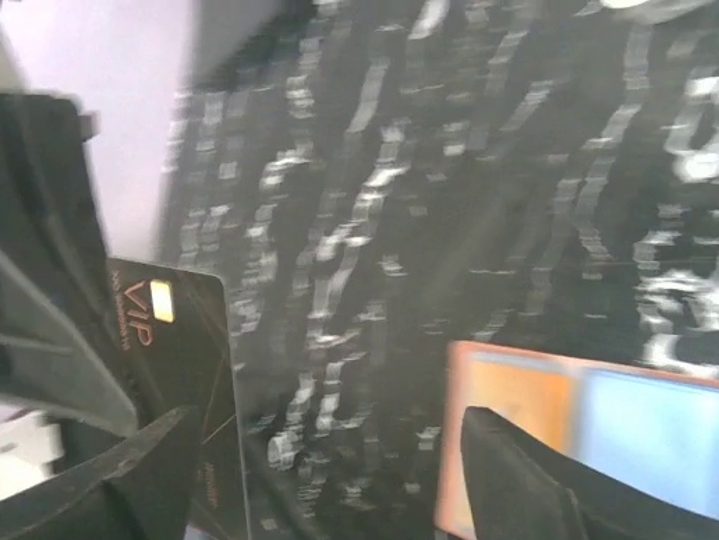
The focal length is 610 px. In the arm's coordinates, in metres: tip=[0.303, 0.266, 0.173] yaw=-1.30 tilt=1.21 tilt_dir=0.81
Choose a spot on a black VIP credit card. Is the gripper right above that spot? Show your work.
Black VIP credit card: pixel (170, 300)
Where the gripper would land: (631, 400)
Offset right in the picture ≈ -0.043 m
Offset up in the picture ≈ 0.033 m
Picture right, in the arm's axes = (cos(yaw), sin(yaw)) = (cos(-1.30), sin(-1.30)) = (0.267, -0.964)
Picture up, in the arm's axes = (-sin(yaw), cos(yaw)) = (0.964, 0.267)
Move = offset right × picture right + offset up × picture up = -0.043 × (0.267, -0.964) + 0.033 × (0.964, 0.267) = (0.020, 0.050) m
Target = tip + move = (0.303, 0.266) + (0.020, 0.050) = (0.323, 0.316) m
Length of the move = √(0.020² + 0.050²) = 0.054 m
Lined up (within 0.02 m)? 0.054 ≥ 0.02, so no
